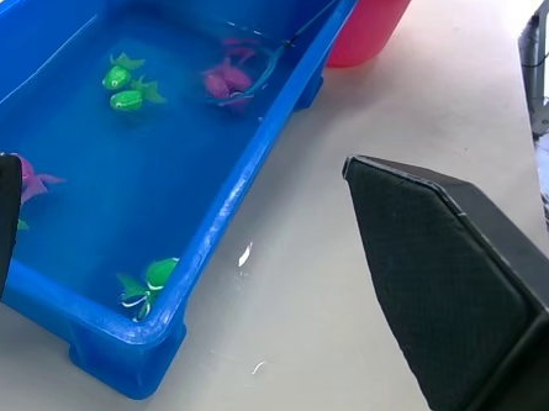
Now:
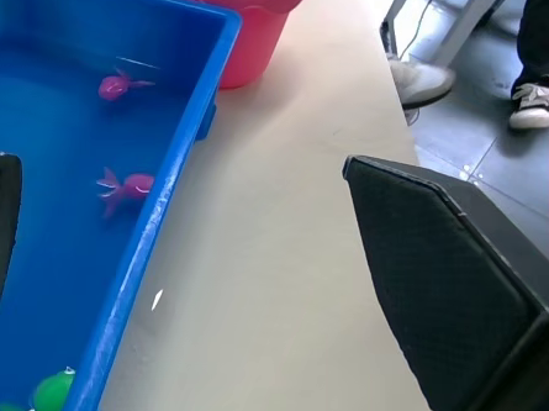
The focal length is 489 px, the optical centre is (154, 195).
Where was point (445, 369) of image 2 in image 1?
on the gripper
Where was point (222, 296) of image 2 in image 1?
[308, 253]
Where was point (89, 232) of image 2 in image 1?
[192, 180]
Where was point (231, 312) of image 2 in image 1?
[315, 268]
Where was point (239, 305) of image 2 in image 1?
[324, 263]
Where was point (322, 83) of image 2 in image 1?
[441, 67]
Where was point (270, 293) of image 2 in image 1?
[356, 257]
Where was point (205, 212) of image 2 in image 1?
[301, 177]
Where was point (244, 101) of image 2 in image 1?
[355, 79]
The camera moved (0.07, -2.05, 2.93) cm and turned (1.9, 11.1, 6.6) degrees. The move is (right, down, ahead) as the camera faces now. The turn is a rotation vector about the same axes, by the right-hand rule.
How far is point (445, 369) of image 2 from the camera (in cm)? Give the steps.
In image 1: it moves with the camera, so can't triangulate
Depth ≈ 7.0 cm
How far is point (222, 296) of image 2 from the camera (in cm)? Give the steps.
In image 1: (308, 253)
Lens distortion: small
With the camera's turn undone = (308, 253) rotated by (-1.9, -11.1, -6.6) degrees = (216, 255)
Parallax in y = 255 − 296 = -41 px
Pixels from centre = 255 − 195 = 60 px
Depth = (focal length × move down − pixels from centre × move ahead) / parallax = (489 × (-2.05) − 60 × 2.93) / (-41) = (-1002.45 − 175.8) / (-41) = -1178.25 / (-41) = 28.7 cm
